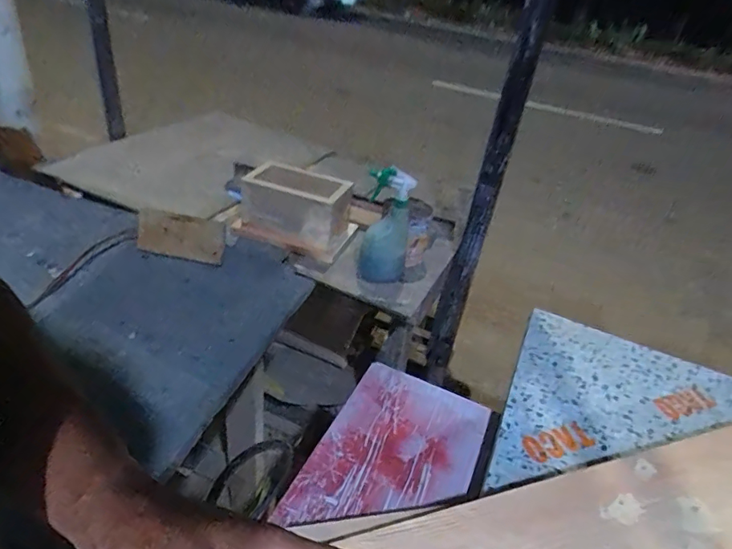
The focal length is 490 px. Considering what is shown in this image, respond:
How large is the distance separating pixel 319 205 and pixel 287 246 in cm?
14.6

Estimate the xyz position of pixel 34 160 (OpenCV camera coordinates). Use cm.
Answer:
(-109.3, -37.4, 160.3)

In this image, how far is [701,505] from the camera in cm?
56.8

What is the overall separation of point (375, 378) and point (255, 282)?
276mm

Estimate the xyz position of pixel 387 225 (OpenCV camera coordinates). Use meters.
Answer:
(0.051, -0.117, 1.158)

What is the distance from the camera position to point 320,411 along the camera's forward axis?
165.2 centimetres

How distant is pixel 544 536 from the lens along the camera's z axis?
1.654ft

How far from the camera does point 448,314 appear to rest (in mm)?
1457

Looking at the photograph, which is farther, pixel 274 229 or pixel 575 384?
pixel 274 229

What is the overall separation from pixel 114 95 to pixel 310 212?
1.230m

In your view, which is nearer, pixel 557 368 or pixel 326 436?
pixel 326 436

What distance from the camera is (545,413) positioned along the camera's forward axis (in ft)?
2.511

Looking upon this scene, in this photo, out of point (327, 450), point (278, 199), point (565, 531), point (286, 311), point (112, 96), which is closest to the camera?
point (565, 531)

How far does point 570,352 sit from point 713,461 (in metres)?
0.304

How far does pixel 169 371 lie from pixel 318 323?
4.451 feet

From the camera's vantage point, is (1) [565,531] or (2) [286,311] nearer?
(1) [565,531]

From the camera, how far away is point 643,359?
909 mm

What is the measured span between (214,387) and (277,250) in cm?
63.0

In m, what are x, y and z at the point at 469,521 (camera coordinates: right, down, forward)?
(0.108, 0.258, 0.509)

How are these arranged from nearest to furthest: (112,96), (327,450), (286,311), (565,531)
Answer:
(565,531) → (327,450) → (286,311) → (112,96)

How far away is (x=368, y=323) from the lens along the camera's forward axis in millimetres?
2141

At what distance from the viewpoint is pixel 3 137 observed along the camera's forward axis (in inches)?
61.69

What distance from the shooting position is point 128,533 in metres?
0.223
